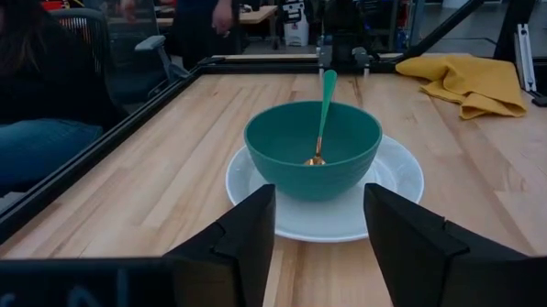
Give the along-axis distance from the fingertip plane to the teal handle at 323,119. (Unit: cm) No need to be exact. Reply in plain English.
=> The along-axis distance from the fingertips to the teal handle at 323,119 works out to 27 cm.
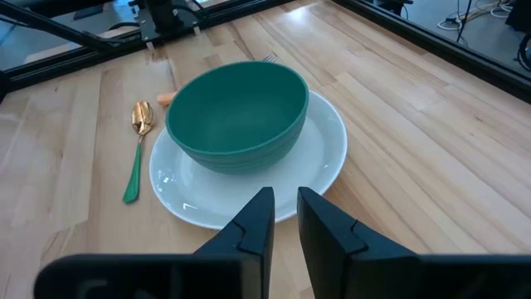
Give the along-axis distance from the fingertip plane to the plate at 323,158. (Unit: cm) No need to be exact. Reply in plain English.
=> The along-axis distance from the fingertips to the plate at 323,158 works out to 18 cm.
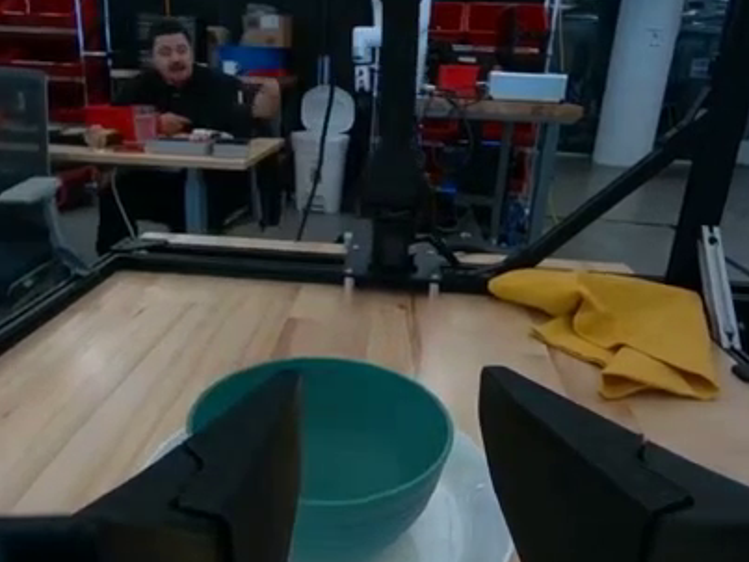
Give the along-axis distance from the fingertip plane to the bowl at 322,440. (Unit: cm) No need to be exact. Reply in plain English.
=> The along-axis distance from the fingertips to the bowl at 322,440 works out to 25 cm.
